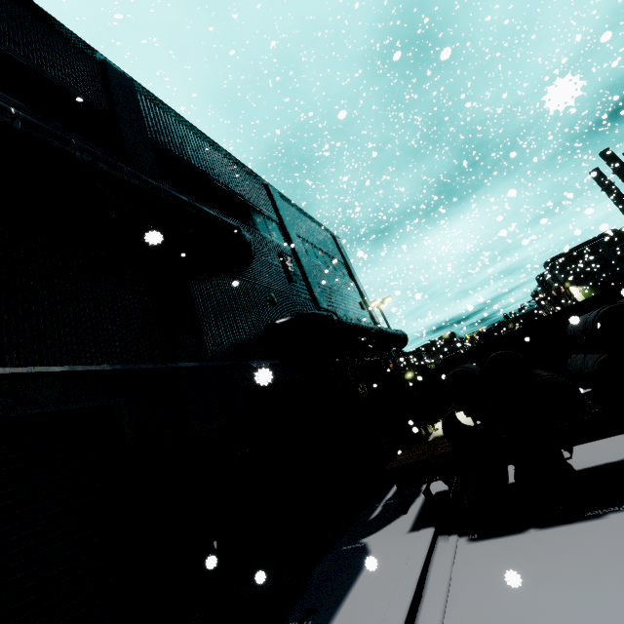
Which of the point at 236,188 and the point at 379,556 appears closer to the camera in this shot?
the point at 379,556

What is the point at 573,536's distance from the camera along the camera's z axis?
5.14 meters

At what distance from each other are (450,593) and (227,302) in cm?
771

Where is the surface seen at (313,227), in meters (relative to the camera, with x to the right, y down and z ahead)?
(0.10, -5.48, 20.28)

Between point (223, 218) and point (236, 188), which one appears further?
point (236, 188)

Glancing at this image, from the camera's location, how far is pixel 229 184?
12.9 metres

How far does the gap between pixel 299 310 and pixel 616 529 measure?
32.5 ft

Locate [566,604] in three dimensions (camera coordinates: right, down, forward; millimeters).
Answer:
(3230, 3700, 3953)

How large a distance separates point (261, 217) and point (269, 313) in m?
5.87

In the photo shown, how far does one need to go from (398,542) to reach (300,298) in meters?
8.80

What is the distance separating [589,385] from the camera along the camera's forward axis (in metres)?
6.29

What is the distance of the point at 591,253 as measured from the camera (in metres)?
61.9

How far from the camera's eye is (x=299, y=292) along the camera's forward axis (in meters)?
13.4

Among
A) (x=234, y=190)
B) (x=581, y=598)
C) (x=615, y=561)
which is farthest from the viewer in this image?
(x=234, y=190)

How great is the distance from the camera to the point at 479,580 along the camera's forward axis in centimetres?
502

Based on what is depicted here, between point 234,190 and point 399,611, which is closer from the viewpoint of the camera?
point 399,611

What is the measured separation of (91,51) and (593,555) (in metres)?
16.1

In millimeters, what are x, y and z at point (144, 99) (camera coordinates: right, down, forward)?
(-5703, -7232, 10641)

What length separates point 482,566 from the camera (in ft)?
17.5

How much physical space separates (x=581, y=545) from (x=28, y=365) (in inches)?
343

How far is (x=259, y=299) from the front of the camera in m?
10.4

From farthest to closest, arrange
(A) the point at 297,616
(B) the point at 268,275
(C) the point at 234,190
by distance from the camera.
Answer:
1. (C) the point at 234,190
2. (B) the point at 268,275
3. (A) the point at 297,616

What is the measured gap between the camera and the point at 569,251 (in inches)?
2527
